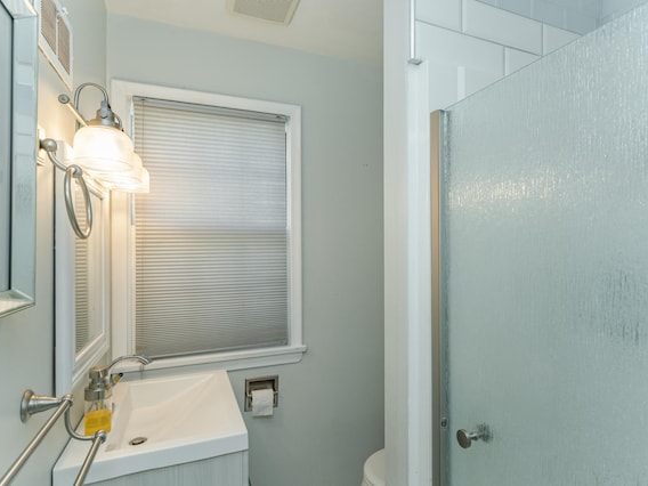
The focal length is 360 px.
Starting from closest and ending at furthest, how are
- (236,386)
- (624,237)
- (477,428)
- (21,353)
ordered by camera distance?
(624,237) < (21,353) < (477,428) < (236,386)

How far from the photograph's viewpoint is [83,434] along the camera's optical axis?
1.12 metres

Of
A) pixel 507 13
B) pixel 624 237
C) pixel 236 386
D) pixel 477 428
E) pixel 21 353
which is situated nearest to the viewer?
pixel 624 237

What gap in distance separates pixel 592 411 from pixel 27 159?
3.55ft

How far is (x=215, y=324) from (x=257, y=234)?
47 cm

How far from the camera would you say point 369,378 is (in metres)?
1.96

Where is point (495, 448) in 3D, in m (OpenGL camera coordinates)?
(0.41, -0.49, -0.85)

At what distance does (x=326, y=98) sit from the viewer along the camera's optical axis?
1896 millimetres

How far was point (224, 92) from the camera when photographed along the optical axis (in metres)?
1.72

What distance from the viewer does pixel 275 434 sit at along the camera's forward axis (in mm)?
1766

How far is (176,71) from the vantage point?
1.65 m

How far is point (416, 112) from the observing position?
3.42ft

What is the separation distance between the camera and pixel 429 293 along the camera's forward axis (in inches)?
40.7

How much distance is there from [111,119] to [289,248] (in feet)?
3.21

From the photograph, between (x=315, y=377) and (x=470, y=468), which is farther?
(x=315, y=377)

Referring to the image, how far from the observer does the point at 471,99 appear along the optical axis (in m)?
0.93

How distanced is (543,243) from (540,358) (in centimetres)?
24

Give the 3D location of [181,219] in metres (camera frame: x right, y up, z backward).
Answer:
(-0.64, 0.11, -1.67)

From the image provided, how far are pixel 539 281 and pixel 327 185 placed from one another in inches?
50.2

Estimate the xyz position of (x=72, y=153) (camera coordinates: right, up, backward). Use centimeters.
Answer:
(-66, 24, -98)

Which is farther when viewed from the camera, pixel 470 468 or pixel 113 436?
pixel 113 436

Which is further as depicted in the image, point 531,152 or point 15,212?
point 531,152

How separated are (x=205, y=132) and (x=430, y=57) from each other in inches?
43.2
